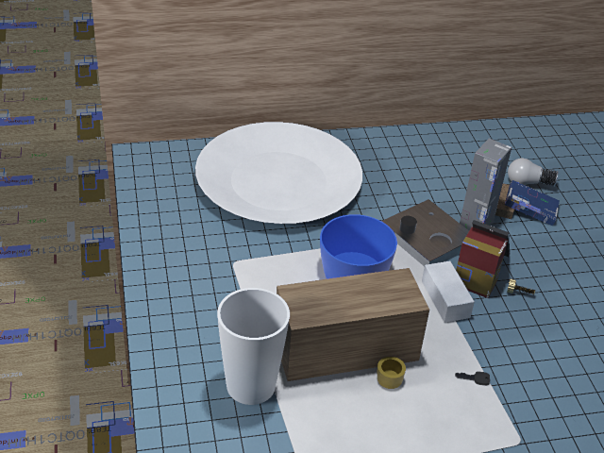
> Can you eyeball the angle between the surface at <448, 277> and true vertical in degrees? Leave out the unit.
90
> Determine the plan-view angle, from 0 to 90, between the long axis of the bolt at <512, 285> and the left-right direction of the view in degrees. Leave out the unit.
19
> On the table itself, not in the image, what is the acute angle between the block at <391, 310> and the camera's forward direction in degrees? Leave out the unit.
73
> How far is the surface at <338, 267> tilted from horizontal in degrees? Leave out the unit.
84
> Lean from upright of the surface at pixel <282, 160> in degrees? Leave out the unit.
90
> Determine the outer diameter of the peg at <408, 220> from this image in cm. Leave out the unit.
2.3
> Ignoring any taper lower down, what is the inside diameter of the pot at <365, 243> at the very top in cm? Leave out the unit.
10.0
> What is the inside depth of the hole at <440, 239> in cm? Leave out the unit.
0.5
